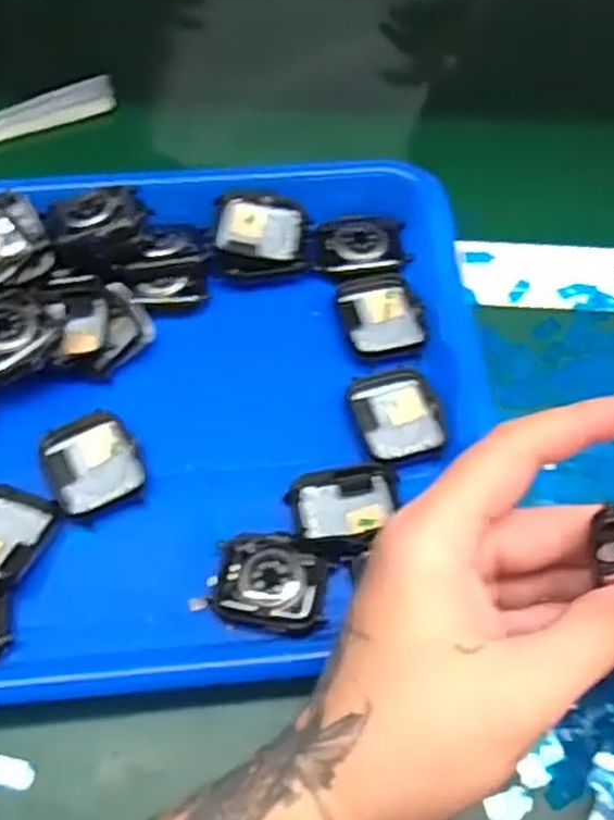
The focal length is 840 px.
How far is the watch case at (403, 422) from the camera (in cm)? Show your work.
Opposite edges: (386, 373), (408, 461)
True size ≈ 4.0 cm
Size in pixels = √((408 - 386)² + (461 - 373)²) = 91 px
Depth = focal length · true size / size in pixels = 840 · 4.0 / 91 = 36.9 cm
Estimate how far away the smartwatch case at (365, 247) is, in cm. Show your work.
Opposite edges: (314, 248), (403, 248)
True size ≈ 4.5 cm
Size in pixels = 403 - 314 = 89 px
Depth = focal length · true size / size in pixels = 840 · 4.5 / 89 = 42.5 cm
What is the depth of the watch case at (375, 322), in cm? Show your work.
Opposite edges: (337, 313), (424, 313)
True size ≈ 4.1 cm
Size in pixels = 424 - 337 = 87 px
Depth = focal length · true size / size in pixels = 840 · 4.1 / 87 = 39.6 cm
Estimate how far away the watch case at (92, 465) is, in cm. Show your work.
Opposite edges: (47, 484), (138, 445)
True size ≈ 4.2 cm
Size in pixels = √((138 - 47)² + (484 - 445)²) = 99 px
Depth = focal length · true size / size in pixels = 840 · 4.2 / 99 = 35.6 cm
